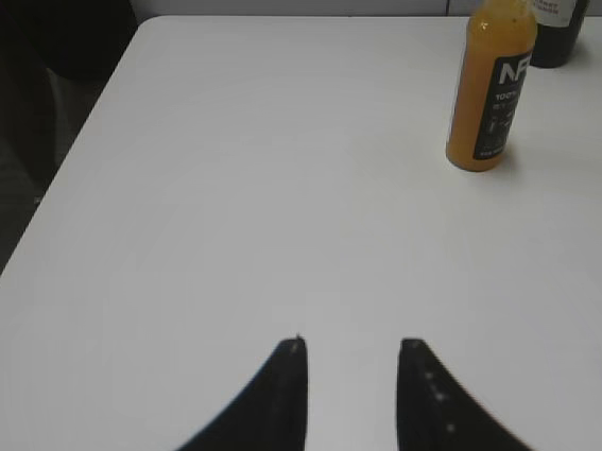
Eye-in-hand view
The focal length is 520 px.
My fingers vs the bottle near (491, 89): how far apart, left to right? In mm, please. 99 millimetres right.
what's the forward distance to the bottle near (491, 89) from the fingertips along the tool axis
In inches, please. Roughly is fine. 11 inches.
